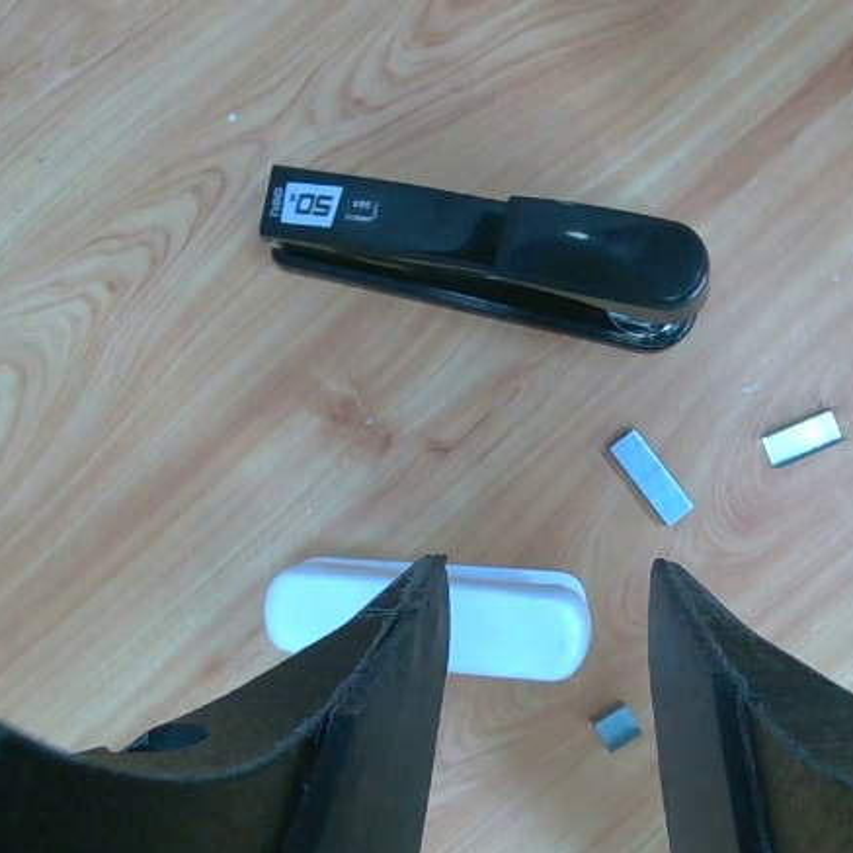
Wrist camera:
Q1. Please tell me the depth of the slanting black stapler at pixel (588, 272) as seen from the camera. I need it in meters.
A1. Close to 0.251 meters.

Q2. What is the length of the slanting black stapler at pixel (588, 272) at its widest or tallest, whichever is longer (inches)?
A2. Maybe 5.6 inches.

